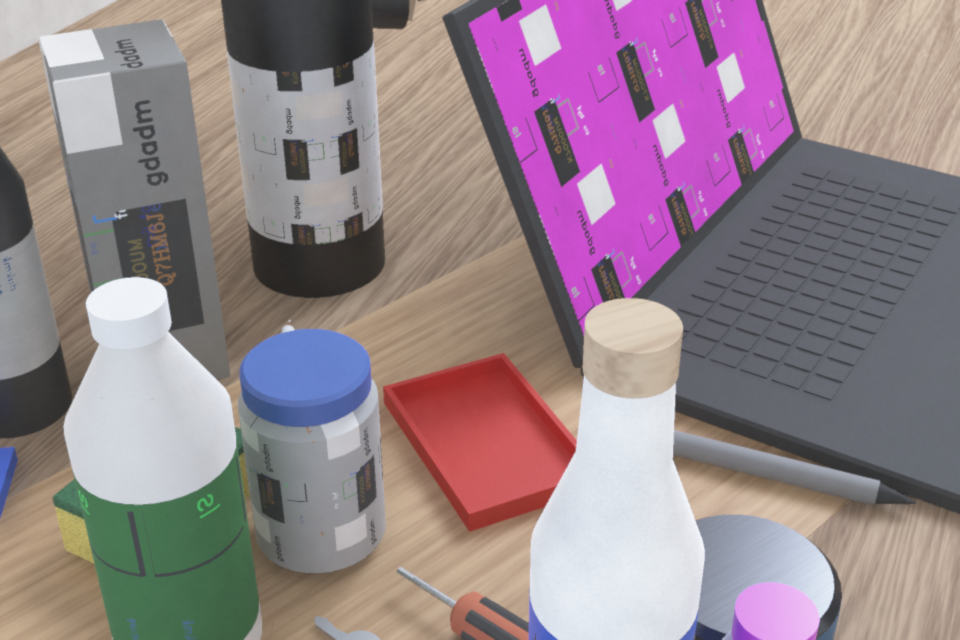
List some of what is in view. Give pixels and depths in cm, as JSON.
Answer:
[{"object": "bottle", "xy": [160, 478], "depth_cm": 50.8}, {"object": "tray", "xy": [483, 438], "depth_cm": 71.4}]

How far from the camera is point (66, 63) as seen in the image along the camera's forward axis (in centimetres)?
65.5

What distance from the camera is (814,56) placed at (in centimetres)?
115.8

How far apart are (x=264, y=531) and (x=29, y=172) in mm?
478

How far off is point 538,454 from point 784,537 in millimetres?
150

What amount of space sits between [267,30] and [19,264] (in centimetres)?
19.0

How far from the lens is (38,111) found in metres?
1.071

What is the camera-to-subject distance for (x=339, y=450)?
0.590 meters

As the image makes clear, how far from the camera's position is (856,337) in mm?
775

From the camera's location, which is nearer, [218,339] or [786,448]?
[786,448]

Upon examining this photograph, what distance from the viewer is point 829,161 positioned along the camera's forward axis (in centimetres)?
96.4

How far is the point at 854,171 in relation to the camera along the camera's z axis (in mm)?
951

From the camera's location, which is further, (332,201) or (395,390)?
(332,201)

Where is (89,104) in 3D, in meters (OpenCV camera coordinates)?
(-0.194, -0.107, 0.649)

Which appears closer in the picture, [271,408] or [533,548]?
[533,548]

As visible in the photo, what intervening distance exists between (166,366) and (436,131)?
564 millimetres

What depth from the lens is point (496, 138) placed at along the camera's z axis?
0.710 meters

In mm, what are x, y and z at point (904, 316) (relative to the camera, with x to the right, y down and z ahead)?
(258, -2, 795)
